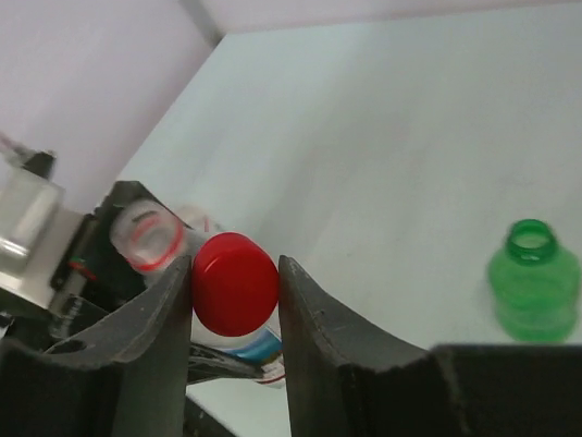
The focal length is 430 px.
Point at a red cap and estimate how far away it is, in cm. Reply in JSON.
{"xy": [233, 272], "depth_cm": 13.4}
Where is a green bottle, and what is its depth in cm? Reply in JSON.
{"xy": [533, 272], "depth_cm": 29.0}
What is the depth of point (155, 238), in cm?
26.6
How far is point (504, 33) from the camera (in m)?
0.588
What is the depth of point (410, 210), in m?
0.517
